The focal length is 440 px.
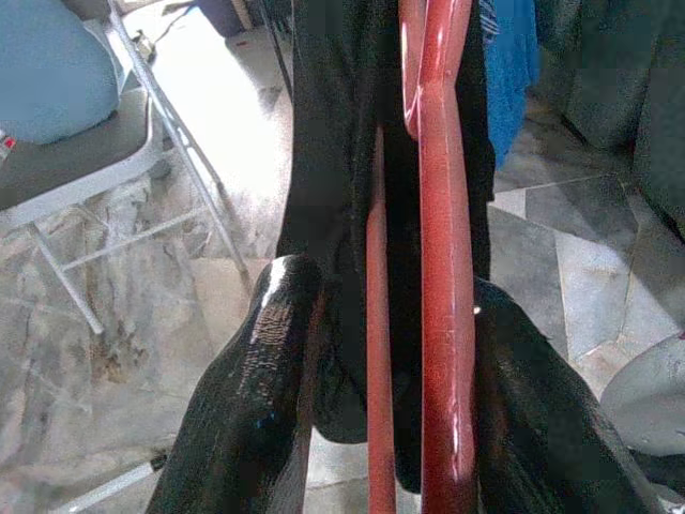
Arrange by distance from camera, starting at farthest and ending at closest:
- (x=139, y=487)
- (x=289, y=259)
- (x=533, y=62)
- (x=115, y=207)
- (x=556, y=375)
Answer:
(x=115, y=207), (x=533, y=62), (x=139, y=487), (x=289, y=259), (x=556, y=375)

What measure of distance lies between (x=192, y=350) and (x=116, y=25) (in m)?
0.741

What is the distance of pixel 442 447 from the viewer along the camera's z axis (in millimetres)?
63

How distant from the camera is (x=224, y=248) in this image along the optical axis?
1.222m

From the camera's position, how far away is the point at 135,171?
871 mm

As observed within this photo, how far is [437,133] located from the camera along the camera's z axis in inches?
3.18

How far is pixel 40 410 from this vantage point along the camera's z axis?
1.034 metres

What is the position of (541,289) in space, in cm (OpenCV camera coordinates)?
(42.5, 7.8, 96.6)

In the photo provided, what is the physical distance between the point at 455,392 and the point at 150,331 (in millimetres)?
1163

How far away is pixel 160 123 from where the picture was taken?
3.234ft

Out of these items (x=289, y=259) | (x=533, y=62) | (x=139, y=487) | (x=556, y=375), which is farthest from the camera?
(x=533, y=62)

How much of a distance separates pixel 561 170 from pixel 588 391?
1.245 meters

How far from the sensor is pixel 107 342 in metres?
1.107

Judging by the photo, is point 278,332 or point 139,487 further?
point 139,487

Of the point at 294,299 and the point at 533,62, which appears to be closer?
the point at 294,299

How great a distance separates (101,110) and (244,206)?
45.6 cm

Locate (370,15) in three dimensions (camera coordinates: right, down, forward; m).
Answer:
(0.006, -0.061, 0.113)

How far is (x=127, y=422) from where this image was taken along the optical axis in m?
0.964

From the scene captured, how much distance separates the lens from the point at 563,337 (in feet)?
2.919

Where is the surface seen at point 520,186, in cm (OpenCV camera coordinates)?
(45.6, -17.7, 115.9)

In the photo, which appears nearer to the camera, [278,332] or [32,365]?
[278,332]

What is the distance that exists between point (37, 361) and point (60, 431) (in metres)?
0.233

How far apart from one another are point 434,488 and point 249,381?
3.0 centimetres
